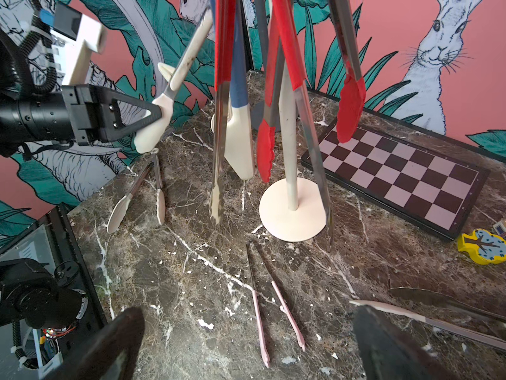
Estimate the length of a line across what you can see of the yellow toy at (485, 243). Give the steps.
True size ~ 5.0 cm
Edge pixels: (477, 263), (490, 233)
Apparent size = sqrt((490 - 477)**2 + (263 - 233)**2) = 33 px
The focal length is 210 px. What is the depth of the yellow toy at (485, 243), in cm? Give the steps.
Depth = focal length * true size / apparent size = 210 * 5.0 / 33 = 31.8 cm
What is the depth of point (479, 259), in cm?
31.7
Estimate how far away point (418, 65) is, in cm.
43.3
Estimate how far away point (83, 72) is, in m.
0.275
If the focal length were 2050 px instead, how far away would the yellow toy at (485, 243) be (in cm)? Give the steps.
Depth = focal length * true size / apparent size = 2050 * 5.0 / 33 = 310.6 cm
